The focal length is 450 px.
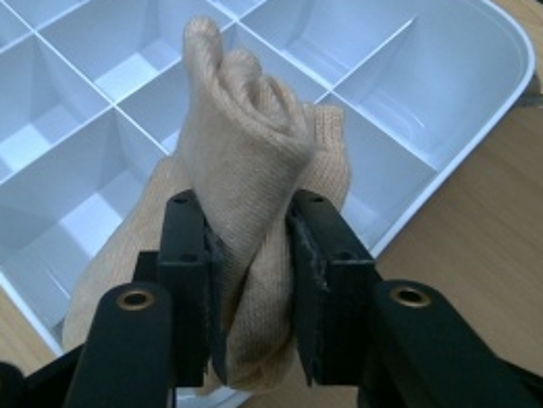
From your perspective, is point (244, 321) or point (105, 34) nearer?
point (244, 321)

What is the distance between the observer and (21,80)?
0.217 meters

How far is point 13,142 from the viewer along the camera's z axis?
237mm

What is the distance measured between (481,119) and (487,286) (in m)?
0.085

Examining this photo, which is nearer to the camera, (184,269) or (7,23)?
(184,269)

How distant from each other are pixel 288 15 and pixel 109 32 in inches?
4.17

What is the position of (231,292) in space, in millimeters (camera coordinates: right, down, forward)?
(-8, 17, 87)

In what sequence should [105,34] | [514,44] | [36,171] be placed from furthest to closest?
[105,34] > [514,44] > [36,171]

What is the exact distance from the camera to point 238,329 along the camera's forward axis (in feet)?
0.288

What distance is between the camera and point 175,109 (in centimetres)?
24.2

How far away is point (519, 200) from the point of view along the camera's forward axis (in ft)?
0.900

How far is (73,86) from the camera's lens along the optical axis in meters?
0.215

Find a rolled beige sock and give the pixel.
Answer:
(254, 163)

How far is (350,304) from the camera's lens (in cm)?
7.3

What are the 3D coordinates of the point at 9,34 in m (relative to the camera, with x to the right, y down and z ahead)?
(-0.148, -0.096, 0.234)

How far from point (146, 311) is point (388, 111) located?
0.252m

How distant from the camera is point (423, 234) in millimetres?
256

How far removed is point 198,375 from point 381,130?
16.5 cm
